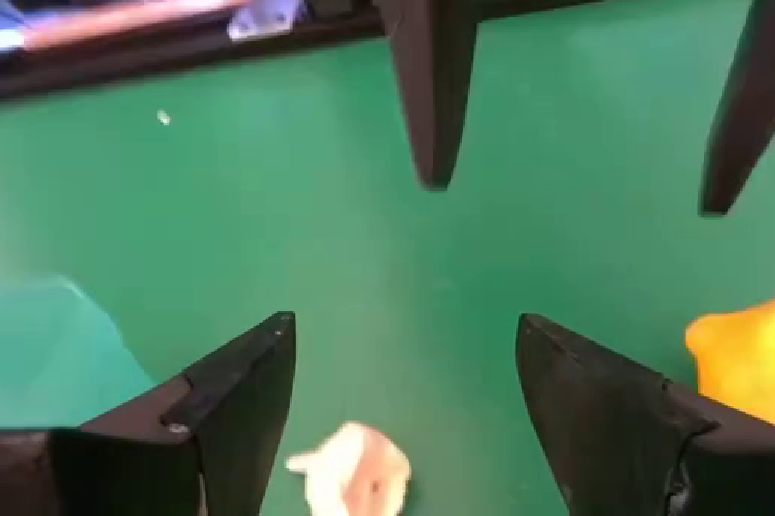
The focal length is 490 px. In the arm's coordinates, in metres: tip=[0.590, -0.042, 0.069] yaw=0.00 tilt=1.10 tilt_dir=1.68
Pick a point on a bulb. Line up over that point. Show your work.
Bulb: at (354, 471)
Going straight down, the gripper lands at: (442, 443)
Offset right in the picture: about -0.026 m
Offset up in the picture: about -0.011 m
Picture right, in the arm's axes = (cos(yaw), sin(yaw)) = (cos(0.00), sin(0.00)) = (1.000, 0.000)
Picture up, in the arm's axes = (-sin(yaw), cos(yaw)) = (0.000, 1.000)
Move = offset right * picture right + offset up * picture up = -0.026 * (1.000, 0.000) + (-0.011) * (0.000, 1.000) = (-0.026, -0.011) m
Goal = tip + move = (0.590, -0.042) + (-0.026, -0.011) = (0.564, -0.053) m
Length of the move = sqrt((-0.026)^2 + (-0.011)^2) = 0.028 m
Lined up before the move (within 0.02 m)? 0.028 >= 0.02, so no
